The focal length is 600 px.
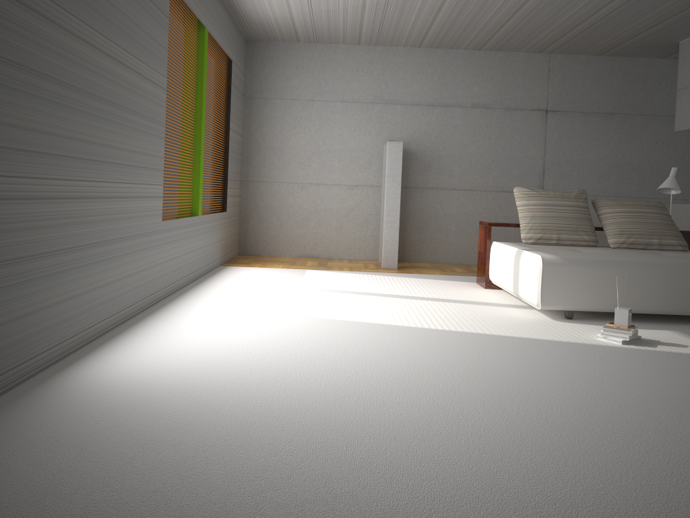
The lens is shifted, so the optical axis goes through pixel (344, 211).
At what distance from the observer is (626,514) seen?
1.83 metres

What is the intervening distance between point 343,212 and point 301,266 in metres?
1.41

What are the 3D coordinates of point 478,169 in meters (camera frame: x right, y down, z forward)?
(1.97, -0.61, 8.78)

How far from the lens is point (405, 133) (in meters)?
8.76

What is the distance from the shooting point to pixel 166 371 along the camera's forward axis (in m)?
3.07

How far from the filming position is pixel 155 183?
467 centimetres

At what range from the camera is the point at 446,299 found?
18.4 feet

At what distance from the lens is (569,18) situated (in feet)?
23.1

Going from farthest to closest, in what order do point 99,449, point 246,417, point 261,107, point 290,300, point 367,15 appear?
point 261,107 → point 367,15 → point 290,300 → point 246,417 → point 99,449

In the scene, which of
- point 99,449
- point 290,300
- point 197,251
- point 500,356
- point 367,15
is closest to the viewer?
point 99,449

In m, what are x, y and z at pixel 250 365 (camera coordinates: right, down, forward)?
(-0.51, 0.84, 3.24)

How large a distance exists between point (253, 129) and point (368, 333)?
5.28 m

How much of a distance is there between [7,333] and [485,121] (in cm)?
732

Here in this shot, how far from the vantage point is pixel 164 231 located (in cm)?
497

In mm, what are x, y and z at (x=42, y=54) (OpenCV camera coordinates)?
(-1446, -747, 2849)

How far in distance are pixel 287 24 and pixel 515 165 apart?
3845mm

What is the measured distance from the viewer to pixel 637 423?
8.55 ft

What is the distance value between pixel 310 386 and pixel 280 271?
4.25 metres

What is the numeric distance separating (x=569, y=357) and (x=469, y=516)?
2148mm

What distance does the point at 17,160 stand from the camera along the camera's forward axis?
8.76 ft

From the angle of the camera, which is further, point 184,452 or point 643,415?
point 643,415

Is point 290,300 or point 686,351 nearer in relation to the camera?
point 686,351

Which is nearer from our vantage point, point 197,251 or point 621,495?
point 621,495
